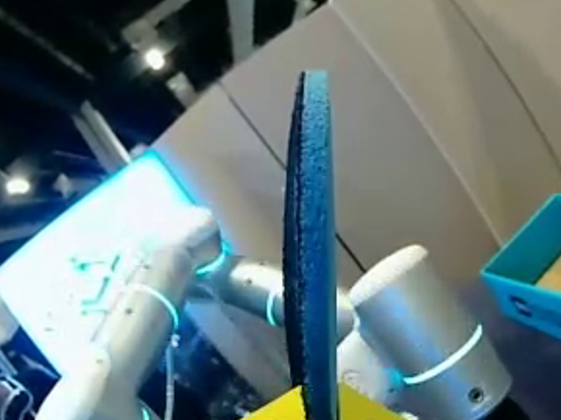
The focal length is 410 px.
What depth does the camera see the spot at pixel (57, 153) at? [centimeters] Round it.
517
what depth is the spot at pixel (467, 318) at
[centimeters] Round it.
36
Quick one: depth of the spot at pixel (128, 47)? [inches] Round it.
196
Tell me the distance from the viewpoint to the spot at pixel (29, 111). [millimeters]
4539
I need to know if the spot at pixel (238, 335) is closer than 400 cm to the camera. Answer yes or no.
yes
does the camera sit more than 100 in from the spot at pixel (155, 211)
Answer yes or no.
no
